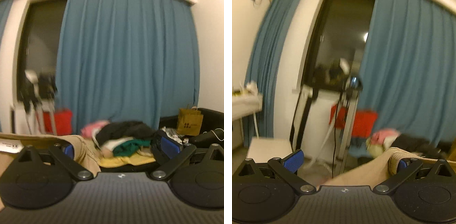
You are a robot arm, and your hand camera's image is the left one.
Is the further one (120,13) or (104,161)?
(120,13)

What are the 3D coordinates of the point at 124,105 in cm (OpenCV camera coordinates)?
(14.1, -7.0, 138.1)

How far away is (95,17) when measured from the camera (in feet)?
3.65

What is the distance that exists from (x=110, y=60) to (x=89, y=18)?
1.860ft

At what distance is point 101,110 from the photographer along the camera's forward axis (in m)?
1.36

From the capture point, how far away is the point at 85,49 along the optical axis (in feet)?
3.95

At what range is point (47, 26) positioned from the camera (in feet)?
4.08

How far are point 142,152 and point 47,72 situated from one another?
1391 millimetres

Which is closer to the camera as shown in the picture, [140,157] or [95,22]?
[140,157]

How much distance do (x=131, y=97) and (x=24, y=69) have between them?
4.761 ft

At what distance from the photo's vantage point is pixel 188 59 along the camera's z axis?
1.37 meters

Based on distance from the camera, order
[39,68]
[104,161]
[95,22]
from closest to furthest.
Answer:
[104,161]
[95,22]
[39,68]

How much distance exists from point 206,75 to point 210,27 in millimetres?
694

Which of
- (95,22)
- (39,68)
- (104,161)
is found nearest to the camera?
(104,161)

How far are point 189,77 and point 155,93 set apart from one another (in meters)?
0.58

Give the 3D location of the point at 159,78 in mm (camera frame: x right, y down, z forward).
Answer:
(538, -377, 1347)

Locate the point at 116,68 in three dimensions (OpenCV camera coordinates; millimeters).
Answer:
(46, -457, 1302)

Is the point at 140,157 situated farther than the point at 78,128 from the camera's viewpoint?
No

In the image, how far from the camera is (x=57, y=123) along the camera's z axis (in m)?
0.95

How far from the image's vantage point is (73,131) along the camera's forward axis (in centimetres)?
129.5

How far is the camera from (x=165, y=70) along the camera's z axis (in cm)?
135.8

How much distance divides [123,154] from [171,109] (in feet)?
3.05

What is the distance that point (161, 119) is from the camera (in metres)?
1.46
